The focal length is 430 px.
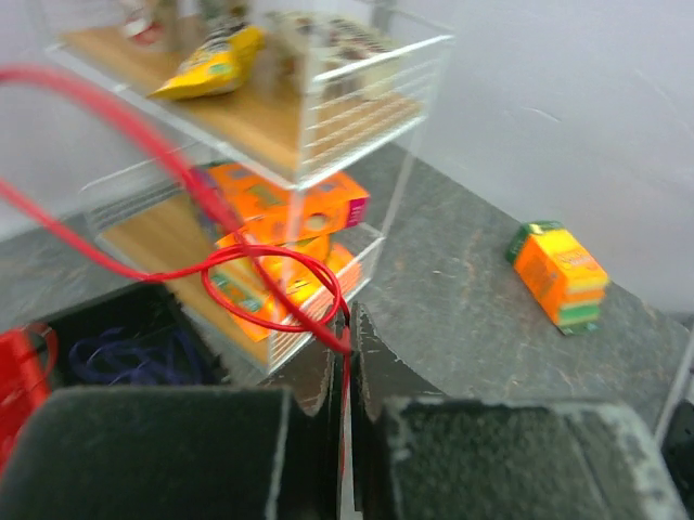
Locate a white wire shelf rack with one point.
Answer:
(358,76)

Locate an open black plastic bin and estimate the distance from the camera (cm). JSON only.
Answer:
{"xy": [163, 309], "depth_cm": 43.2}

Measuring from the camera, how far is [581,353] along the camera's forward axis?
0.561 meters

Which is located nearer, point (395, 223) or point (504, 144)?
point (395, 223)

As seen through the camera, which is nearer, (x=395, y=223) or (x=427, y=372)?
(x=427, y=372)

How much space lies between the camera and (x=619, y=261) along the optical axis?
0.708 meters

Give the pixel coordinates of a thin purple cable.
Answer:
(130, 352)

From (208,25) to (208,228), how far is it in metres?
0.229

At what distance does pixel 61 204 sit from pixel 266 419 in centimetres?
66.5

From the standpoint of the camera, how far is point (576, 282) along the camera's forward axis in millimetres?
561

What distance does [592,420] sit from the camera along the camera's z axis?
0.106ft

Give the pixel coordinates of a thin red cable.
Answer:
(217, 268)

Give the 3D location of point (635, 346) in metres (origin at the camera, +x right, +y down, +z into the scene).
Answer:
(0.395, 0.119, 0.589)

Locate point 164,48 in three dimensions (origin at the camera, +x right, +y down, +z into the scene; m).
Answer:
(-0.174, -0.195, 0.386)

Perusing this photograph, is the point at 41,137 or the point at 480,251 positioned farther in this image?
the point at 480,251

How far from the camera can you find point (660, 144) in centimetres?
60.4

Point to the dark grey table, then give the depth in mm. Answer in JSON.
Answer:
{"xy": [466, 293], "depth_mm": 600}

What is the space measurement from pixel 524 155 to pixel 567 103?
0.354 feet

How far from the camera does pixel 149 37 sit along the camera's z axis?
378mm

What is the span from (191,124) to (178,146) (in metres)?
0.359

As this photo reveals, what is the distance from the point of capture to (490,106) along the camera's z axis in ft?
2.452

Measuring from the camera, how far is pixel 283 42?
1.201 feet
